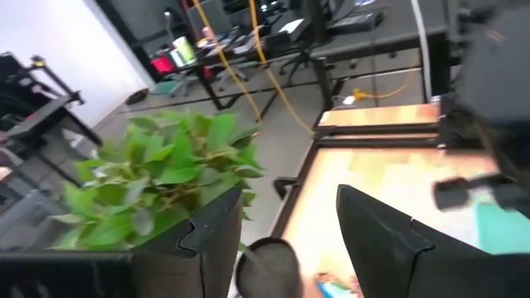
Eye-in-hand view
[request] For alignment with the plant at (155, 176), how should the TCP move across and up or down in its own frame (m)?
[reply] Left: 0.104 metres / down: 0.040 metres
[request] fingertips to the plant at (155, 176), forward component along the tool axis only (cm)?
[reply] ~10.6 centimetres
